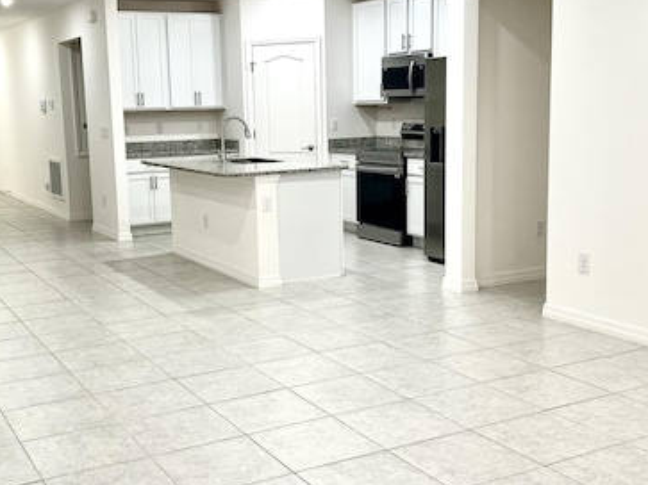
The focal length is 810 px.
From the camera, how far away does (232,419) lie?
3571mm

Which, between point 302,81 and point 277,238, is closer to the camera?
point 277,238

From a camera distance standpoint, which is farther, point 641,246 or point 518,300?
point 518,300

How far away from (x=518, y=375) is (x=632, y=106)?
1.61 metres

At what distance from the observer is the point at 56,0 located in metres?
8.55

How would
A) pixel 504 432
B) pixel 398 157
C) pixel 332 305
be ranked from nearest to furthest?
pixel 504 432 → pixel 332 305 → pixel 398 157

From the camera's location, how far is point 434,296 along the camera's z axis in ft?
18.9

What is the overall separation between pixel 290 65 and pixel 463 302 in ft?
12.5

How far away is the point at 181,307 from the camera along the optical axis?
18.1 feet

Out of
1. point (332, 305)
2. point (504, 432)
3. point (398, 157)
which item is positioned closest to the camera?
point (504, 432)

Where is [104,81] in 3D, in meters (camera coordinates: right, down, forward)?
(-2.23, -1.64, 8.10)

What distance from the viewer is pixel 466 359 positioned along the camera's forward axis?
14.3 feet

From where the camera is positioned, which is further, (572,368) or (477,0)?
(477,0)

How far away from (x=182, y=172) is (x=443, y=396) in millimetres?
3927

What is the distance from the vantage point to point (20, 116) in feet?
37.7

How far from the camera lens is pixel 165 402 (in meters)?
3.79

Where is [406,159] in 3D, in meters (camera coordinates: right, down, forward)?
(0.73, -0.75, 7.37)

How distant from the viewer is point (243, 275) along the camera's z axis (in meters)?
6.29

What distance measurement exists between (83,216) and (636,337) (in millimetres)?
7088

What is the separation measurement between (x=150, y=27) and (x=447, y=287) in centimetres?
458

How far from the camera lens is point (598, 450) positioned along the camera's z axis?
326 cm

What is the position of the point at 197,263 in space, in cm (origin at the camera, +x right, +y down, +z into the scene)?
(-111, 18, 705)

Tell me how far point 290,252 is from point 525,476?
3.41 meters
